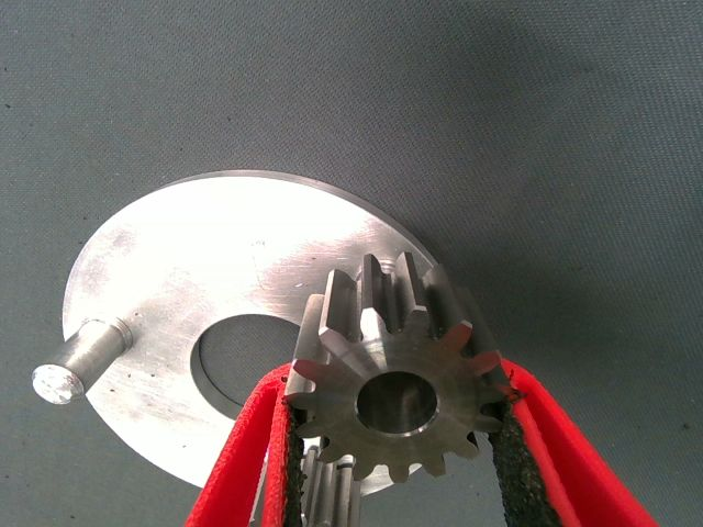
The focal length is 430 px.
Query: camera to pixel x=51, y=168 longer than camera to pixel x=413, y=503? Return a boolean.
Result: false
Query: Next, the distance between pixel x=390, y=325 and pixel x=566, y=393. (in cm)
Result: 11.3 cm
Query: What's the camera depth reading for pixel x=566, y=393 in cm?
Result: 15.5 cm
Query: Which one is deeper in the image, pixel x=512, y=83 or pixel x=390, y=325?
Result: pixel x=512, y=83
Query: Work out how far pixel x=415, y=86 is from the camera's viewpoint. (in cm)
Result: 11.4 cm
